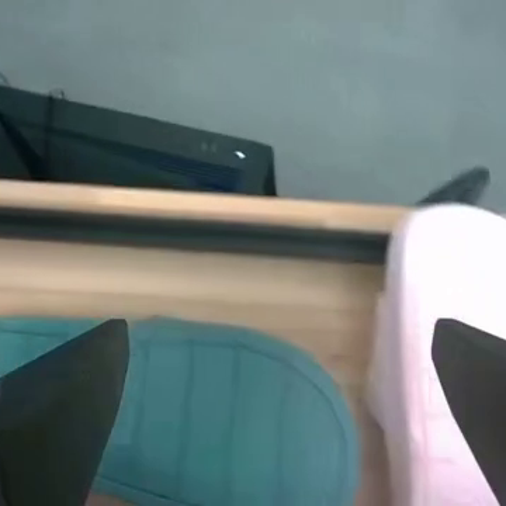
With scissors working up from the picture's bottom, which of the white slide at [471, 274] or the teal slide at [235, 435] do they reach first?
The teal slide.
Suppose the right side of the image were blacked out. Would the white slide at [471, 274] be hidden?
Yes.
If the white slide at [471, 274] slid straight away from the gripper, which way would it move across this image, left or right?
Right.
